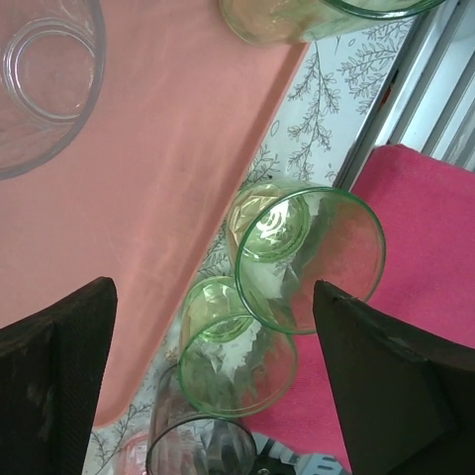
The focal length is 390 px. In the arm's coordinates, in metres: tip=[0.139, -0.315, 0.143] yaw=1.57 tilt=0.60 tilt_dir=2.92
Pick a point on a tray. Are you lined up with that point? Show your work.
Tray: at (127, 207)
Where the gripper would land if lowered straight down: (188, 213)
Offset right in the image ~ -0.042 m
Offset up in the image ~ 0.006 m
Image right, in the arm's axes = (cos(yaw), sin(yaw)) = (cos(1.57), sin(1.57)) = (0.001, 1.000)
Image up, in the arm's axes = (-sin(yaw), cos(yaw)) = (-1.000, 0.001)
Move = offset right * image right + offset up * image up = -0.042 * (0.001, 1.000) + 0.006 * (-1.000, 0.001) = (-0.006, -0.042) m
Goal = tip + move = (0.139, -0.315) + (-0.006, -0.042) = (0.133, -0.357) m
Distance to move = sqrt((-0.006)**2 + (-0.042)**2) = 0.042 m
Lined up (within 0.02 m)? 0.042 >= 0.02, so no
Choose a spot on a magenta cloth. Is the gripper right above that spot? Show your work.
Magenta cloth: at (456, 277)
Where the gripper would land if lowered straight down: (188, 213)
Offset right in the image ~ 0.190 m
Offset up in the image ~ -0.047 m
Image right, in the arm's axes = (cos(yaw), sin(yaw)) = (cos(1.57), sin(1.57)) = (0.001, 1.000)
Image up, in the arm's axes = (-sin(yaw), cos(yaw)) = (-1.000, 0.001)
Move = offset right * image right + offset up * image up = 0.190 * (0.001, 1.000) + (-0.047) * (-1.000, 0.001) = (0.047, 0.190) m
Goal = tip + move = (0.139, -0.315) + (0.047, 0.190) = (0.186, -0.125) m
Distance to move = sqrt(0.047**2 + 0.190**2) = 0.196 m
Lined up (within 0.02 m)? 0.196 >= 0.02, so no
